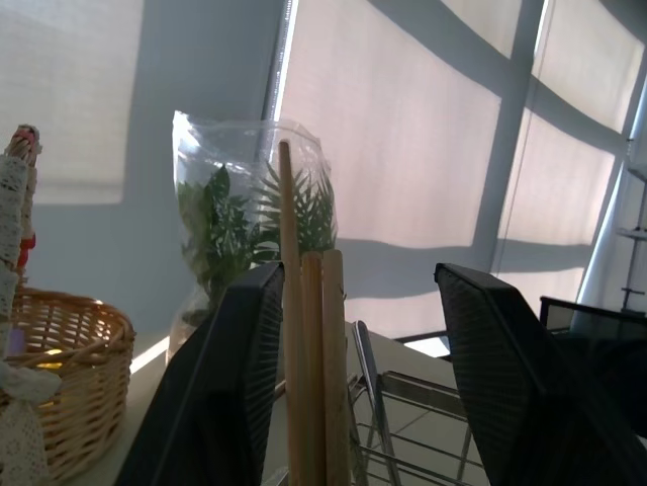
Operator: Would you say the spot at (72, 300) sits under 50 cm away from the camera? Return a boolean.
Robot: true
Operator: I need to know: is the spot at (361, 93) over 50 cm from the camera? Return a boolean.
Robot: true
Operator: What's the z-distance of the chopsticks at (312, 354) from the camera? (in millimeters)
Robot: 122 mm
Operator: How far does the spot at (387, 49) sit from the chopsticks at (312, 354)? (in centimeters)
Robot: 107.3 cm
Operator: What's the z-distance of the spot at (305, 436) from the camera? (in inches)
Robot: 4.4 in
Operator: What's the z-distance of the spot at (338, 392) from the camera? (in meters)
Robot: 0.116 m
